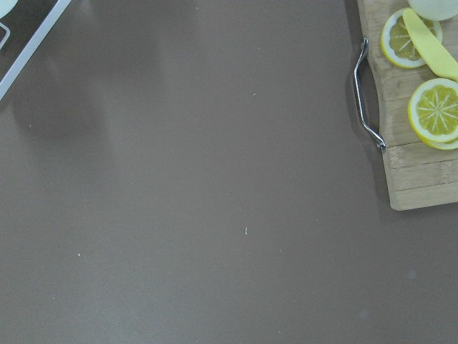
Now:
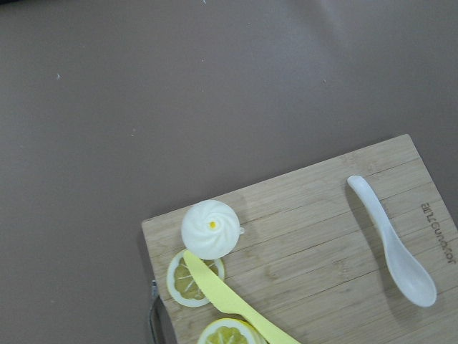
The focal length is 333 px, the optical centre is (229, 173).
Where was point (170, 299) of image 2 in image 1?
[382, 57]
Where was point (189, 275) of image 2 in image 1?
[406, 35]
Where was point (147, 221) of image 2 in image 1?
out of view
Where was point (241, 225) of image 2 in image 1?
out of view
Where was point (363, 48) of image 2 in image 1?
out of view
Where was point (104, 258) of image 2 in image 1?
[310, 13]
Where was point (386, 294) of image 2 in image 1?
out of view
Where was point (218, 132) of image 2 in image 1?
out of view
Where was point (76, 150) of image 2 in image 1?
out of view
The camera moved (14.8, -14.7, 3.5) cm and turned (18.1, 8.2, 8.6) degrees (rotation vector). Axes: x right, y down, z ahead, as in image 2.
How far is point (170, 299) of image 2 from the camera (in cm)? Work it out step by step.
Match in image 1: (382, 57)
Lens distortion: small
With the camera's turn undone = (382, 57) rotated by (-18.1, -8.2, -8.6) degrees = (311, 154)
Disparity in y = 154 - 299 = -145 px
Pixels from centre = 154 - 173 = -19 px
Depth = (focal length · move down - pixels from centre · move ahead) / disparity = (333 · (-14.7) - (-19) · 3.5) / (-145) = (-4895.1 - (-66.5)) / (-145) = -4828.6 / (-145) = 33.3 cm
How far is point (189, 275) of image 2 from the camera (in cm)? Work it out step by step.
Match in image 1: (406, 35)
Lens distortion: small
With the camera's turn undone = (406, 35) rotated by (-18.1, -8.2, -8.6) degrees = (326, 134)
Disparity in y = 134 - 275 = -141 px
Pixels from centre = 134 - 173 = -39 px
Depth = (focal length · move down - pixels from centre · move ahead) / disparity = (333 · (-14.7) - (-39) · 3.5) / (-141) = (-4895.1 - (-136.5)) / (-141) = -4758.6 / (-141) = 33.7 cm
